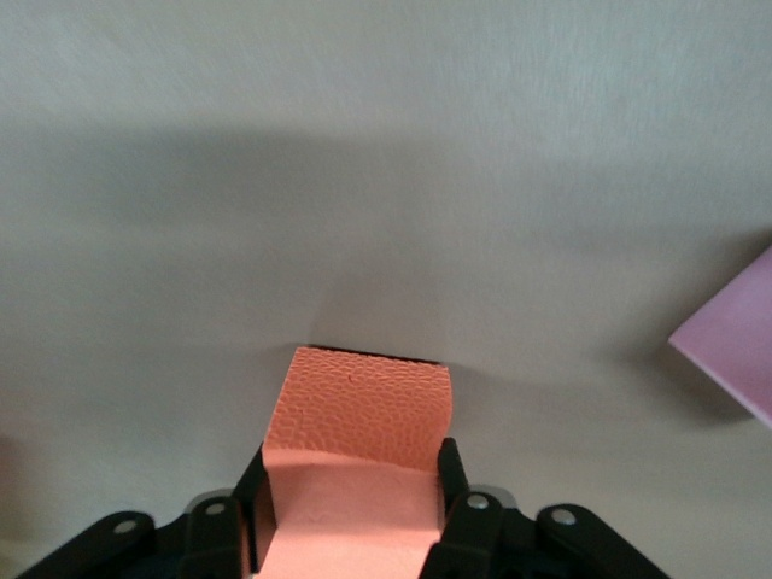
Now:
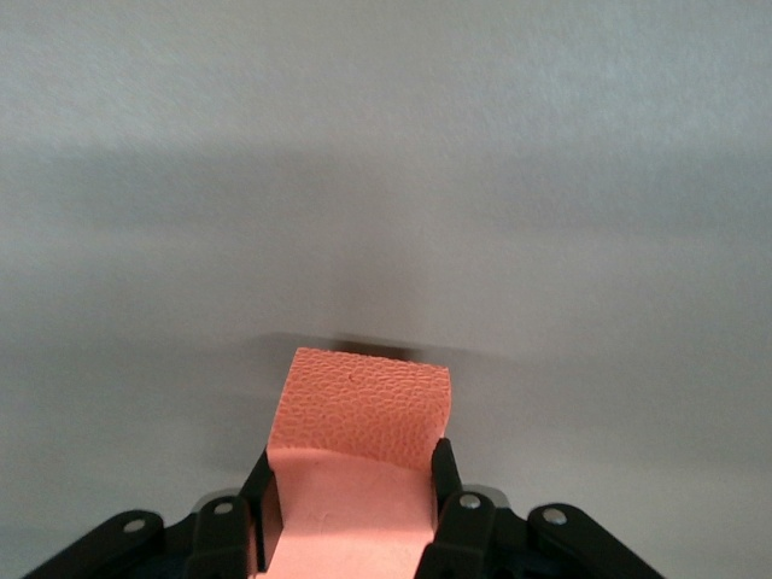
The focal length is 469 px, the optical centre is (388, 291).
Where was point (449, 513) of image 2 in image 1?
on the gripper
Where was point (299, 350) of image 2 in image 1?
moved
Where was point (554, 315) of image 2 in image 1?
[43, 128]
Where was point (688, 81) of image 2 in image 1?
out of view
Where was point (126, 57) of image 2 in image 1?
out of view
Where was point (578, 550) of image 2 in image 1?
on the gripper
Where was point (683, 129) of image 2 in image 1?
out of view
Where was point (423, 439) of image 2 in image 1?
moved
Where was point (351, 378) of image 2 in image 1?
moved
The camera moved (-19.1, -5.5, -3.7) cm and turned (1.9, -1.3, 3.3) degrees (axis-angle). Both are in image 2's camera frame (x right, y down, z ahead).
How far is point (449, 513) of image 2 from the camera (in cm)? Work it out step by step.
Match in image 1: it moves with the camera, so can't triangulate
Depth ≈ 11.1 cm
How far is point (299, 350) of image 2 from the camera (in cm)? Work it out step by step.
Match in image 1: it moved, so can't triangulate
Depth ≈ 17.5 cm
